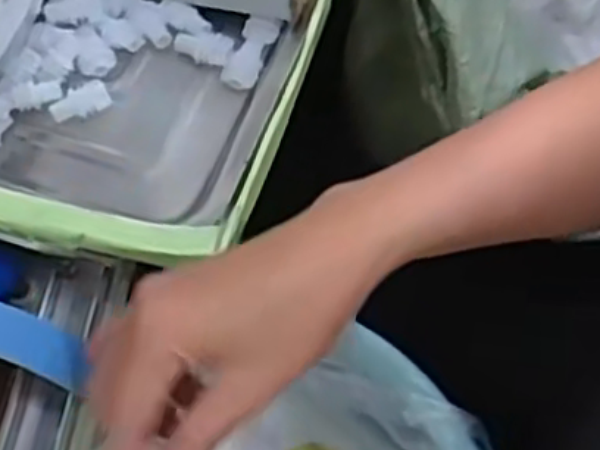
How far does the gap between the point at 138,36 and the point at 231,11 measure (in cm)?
5.5

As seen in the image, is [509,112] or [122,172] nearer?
[509,112]

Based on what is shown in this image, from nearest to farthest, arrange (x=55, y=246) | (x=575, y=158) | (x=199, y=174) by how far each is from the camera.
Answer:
1. (x=575, y=158)
2. (x=55, y=246)
3. (x=199, y=174)

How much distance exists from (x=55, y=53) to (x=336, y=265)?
24.3 cm

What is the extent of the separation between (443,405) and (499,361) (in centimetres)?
4.2

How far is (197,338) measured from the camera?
1.114 feet

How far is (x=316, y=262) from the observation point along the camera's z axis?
0.35m

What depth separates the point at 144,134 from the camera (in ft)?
1.62

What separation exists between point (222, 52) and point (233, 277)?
0.20 meters

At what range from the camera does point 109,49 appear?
511 mm

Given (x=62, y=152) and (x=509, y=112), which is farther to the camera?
(x=62, y=152)

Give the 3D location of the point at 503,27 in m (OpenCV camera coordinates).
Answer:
(0.133, -0.129, 0.572)

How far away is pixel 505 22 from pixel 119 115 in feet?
0.84

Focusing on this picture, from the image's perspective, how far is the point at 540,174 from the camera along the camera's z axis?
15.03 inches

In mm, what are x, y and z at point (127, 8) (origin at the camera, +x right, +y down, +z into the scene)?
(-100, -126, 518)

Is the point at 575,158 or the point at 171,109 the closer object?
the point at 575,158

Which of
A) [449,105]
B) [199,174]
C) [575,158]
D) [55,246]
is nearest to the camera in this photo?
[575,158]

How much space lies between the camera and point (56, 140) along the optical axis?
49.3 cm

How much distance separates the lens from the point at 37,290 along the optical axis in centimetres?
47.0

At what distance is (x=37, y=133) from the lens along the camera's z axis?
49.4 cm

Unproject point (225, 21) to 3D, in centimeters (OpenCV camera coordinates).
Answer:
(-4.3, -11.9, 51.8)

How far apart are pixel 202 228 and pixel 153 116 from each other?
0.09 meters

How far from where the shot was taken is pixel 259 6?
50.6cm
